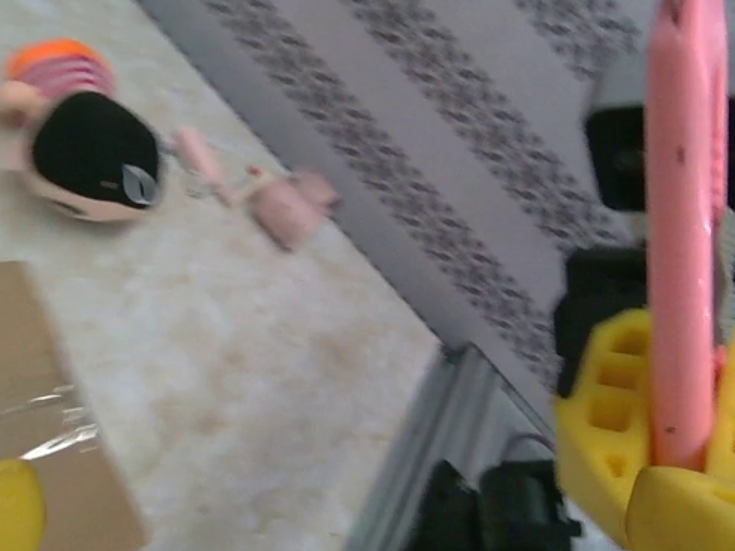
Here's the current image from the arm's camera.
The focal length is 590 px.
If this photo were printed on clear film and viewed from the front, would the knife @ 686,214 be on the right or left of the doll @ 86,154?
right
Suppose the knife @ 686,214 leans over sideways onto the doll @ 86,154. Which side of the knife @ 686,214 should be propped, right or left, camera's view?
left
